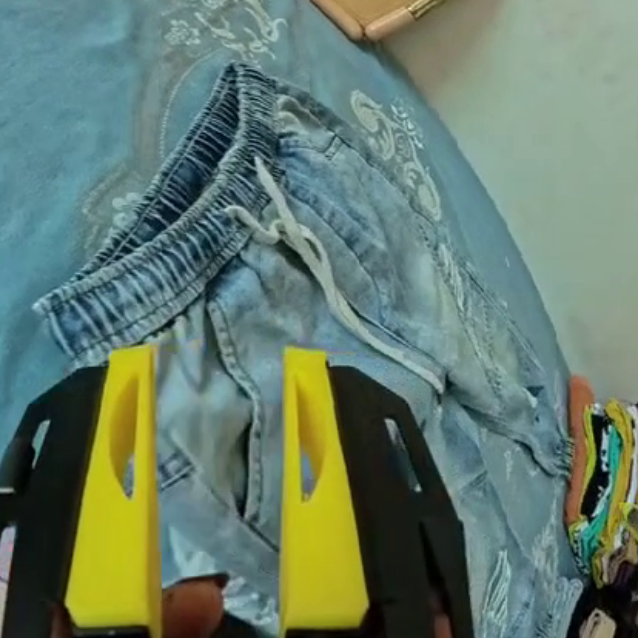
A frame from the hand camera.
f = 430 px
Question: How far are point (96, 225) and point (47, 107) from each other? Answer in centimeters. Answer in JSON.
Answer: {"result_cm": 10.7}

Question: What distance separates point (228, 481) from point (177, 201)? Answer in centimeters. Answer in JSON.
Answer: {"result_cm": 20.1}

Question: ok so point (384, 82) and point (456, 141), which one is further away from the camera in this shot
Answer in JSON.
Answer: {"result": "point (456, 141)"}

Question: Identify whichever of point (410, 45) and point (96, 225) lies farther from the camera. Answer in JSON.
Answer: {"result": "point (410, 45)"}

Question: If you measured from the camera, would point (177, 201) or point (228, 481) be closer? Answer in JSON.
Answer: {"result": "point (228, 481)"}

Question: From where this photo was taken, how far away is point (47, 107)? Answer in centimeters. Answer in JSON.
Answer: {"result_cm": 25.5}

